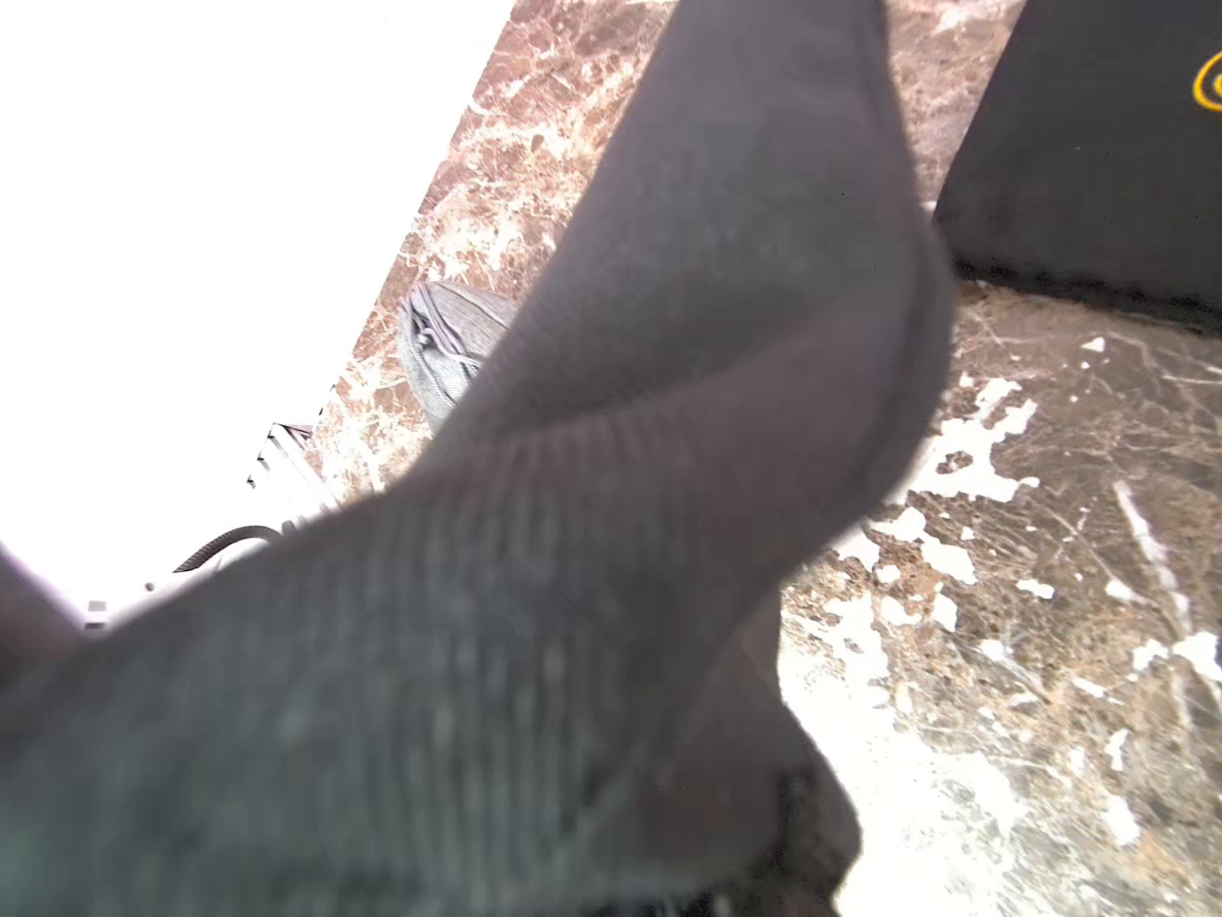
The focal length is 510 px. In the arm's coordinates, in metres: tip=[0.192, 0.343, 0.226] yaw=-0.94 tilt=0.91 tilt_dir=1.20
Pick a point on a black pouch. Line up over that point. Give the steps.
Black pouch: pixel (1115, 196)
Where the gripper would land: (797, 663)
Offset right in the image: about 0.154 m
Offset up in the image: about 0.192 m
Image right, in the arm's axes = (cos(yaw), sin(yaw)) = (cos(-0.94), sin(-0.94)) = (0.590, -0.808)
Image up, in the arm's axes = (-sin(yaw), cos(yaw)) = (0.808, 0.590)
Move = offset right * image right + offset up * image up = 0.154 * (0.590, -0.808) + 0.192 * (0.808, 0.590) = (0.246, -0.011) m
Goal = tip + move = (0.192, 0.343) + (0.246, -0.011) = (0.438, 0.332) m
Distance to move = sqrt(0.246^2 + (-0.011)^2) = 0.246 m
Lined up to begin with (within 0.02 m)? 0.246 >= 0.02, so no
